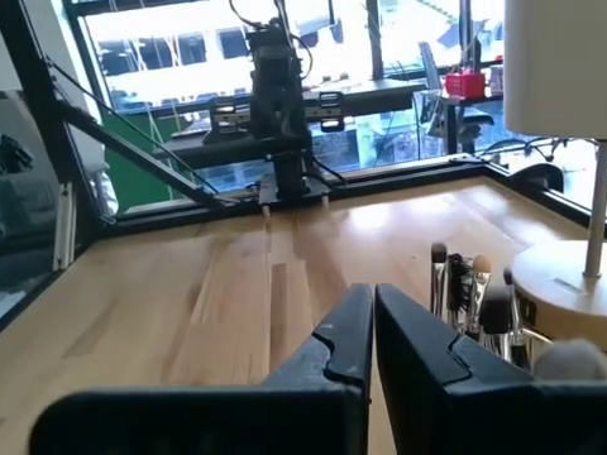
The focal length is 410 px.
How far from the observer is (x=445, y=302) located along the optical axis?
8.08 inches

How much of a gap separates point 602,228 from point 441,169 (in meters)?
0.470

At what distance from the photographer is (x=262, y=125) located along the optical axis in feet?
1.792

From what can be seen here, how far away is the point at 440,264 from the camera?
20.4 cm

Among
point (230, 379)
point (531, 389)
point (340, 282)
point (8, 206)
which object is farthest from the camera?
point (8, 206)

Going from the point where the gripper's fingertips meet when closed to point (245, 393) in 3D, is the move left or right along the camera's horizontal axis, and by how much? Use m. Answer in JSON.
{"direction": "left", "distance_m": 0.025}

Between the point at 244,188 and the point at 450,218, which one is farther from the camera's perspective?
the point at 244,188

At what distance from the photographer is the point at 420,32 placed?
2.874 m

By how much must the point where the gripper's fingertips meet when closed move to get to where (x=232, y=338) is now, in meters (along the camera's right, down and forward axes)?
(-0.089, 0.090, 0.303)

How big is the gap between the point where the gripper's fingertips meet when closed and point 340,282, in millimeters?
371

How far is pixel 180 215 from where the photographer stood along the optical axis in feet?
2.493

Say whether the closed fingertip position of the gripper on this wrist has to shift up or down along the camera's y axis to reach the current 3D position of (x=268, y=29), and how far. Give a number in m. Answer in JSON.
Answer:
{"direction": "up", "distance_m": 0.303}

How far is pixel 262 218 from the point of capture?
2.388 feet

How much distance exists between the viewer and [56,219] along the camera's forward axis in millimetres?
800

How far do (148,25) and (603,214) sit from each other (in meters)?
3.503

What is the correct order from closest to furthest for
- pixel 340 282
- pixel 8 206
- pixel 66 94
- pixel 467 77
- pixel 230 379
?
pixel 230 379 < pixel 340 282 < pixel 66 94 < pixel 8 206 < pixel 467 77

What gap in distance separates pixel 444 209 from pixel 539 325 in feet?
1.062

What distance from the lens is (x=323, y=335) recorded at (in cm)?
7.4

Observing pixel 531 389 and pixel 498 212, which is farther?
pixel 498 212

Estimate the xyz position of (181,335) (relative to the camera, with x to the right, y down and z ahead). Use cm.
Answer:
(-12.3, 11.0, 42.8)

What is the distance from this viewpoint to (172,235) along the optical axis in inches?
28.17

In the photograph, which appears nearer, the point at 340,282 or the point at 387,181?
the point at 340,282

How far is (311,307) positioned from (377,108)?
870 mm

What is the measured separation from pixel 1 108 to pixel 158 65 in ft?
5.121

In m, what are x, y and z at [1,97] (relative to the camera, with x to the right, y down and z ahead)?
(-1.313, -0.567, 1.901)

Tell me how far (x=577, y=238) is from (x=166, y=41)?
3.377 meters

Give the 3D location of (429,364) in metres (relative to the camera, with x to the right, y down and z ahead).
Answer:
(0.020, 0.022, 0.063)
